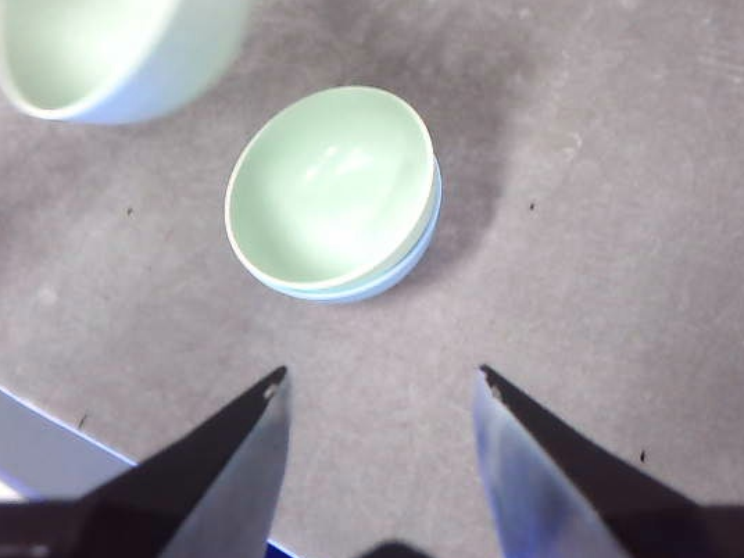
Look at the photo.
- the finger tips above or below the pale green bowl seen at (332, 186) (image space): below
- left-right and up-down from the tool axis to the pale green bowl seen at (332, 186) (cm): 3.5 left, 3.6 down
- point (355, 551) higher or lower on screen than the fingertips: lower
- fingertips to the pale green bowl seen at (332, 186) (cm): 31.2
